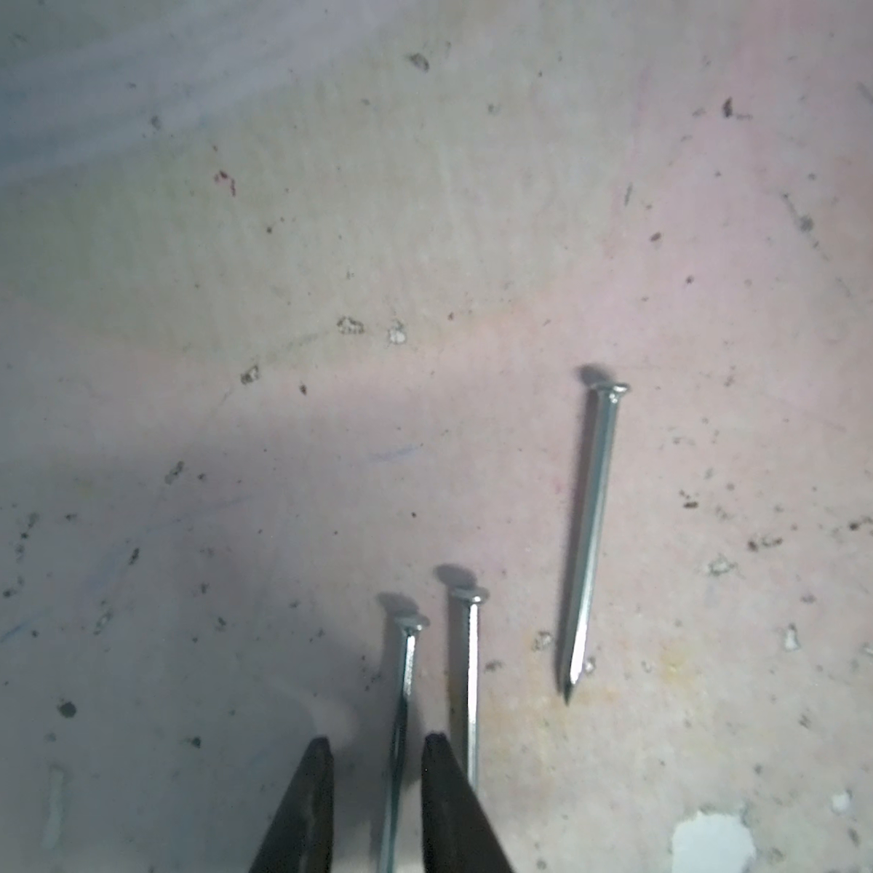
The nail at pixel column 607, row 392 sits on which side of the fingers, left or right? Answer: right
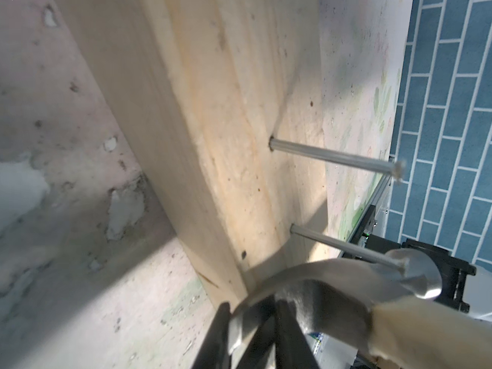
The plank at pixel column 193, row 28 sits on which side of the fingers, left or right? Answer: left
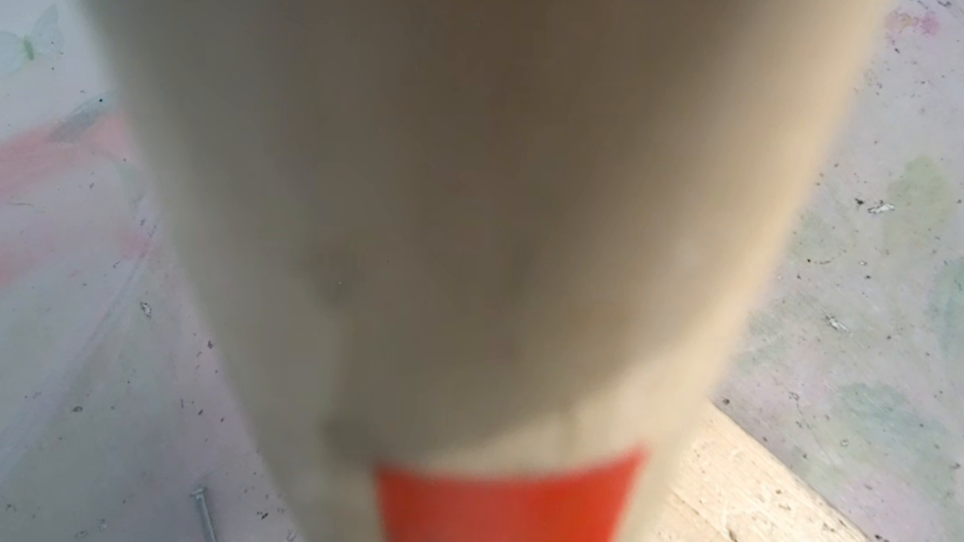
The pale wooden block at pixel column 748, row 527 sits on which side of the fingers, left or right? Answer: right
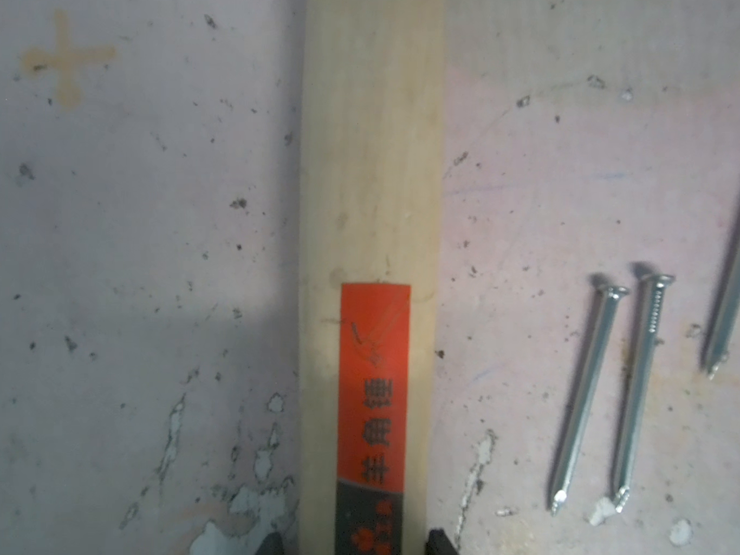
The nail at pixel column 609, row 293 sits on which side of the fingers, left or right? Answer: right
